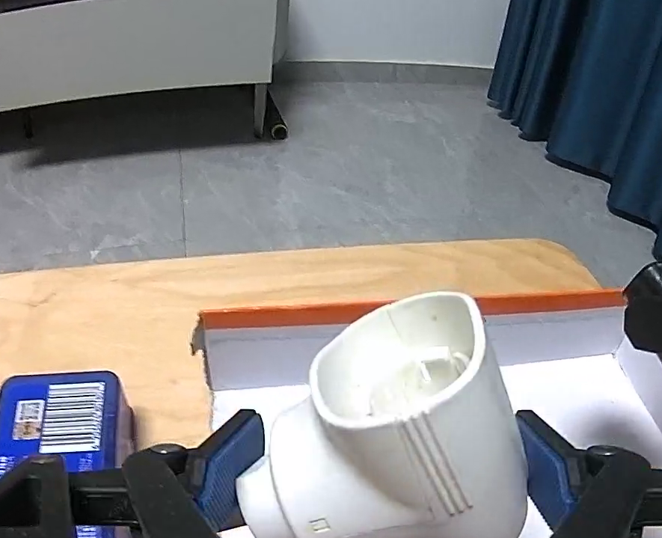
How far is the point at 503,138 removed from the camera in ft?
4.920

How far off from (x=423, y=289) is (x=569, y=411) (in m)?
0.117

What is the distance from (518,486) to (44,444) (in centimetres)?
17.7

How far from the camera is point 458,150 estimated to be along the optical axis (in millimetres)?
1404

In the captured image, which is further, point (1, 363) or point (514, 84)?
point (514, 84)

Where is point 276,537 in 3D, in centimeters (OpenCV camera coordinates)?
(-1.3, 5.9, 11.4)

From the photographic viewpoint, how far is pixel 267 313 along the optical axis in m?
0.240

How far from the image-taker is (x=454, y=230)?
110.9cm

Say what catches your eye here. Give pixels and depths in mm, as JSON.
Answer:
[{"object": "desk", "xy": [16, 307], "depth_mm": 299}, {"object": "orange-rimmed box", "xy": [565, 340], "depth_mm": 276}]

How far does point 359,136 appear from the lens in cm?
140.8

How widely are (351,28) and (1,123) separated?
42.40 inches

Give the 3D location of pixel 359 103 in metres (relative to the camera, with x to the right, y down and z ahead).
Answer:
(0.077, -0.480, 1.578)

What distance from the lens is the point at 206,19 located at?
1.031 m

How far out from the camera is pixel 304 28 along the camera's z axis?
5.161 feet

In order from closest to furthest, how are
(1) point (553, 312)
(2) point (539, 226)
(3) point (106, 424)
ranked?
1. (3) point (106, 424)
2. (1) point (553, 312)
3. (2) point (539, 226)

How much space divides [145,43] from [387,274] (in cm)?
92.2

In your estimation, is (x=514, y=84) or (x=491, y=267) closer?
(x=491, y=267)

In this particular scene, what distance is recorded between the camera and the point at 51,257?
37.22 inches
